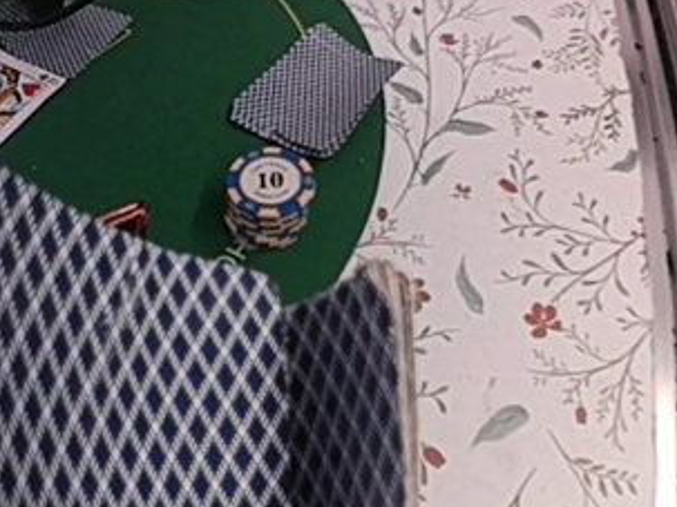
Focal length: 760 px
* **the spot at pixel <566, 365> distance to camera:** 33 cm
* **the spot at pixel <465, 77> depth value:** 44 cm
* **how much farther the spot at pixel <497, 139> is than the spot at pixel <112, 242>:** 34 cm
* **direct distance the spot at pixel <465, 77>–the spot at pixel <468, 405>:** 20 cm
* **camera range to the spot at pixel <468, 405>:** 32 cm
* **measured depth of the spot at pixel <45, 257>:** 6 cm
* **distance from camera to the spot at pixel <144, 304>:** 7 cm
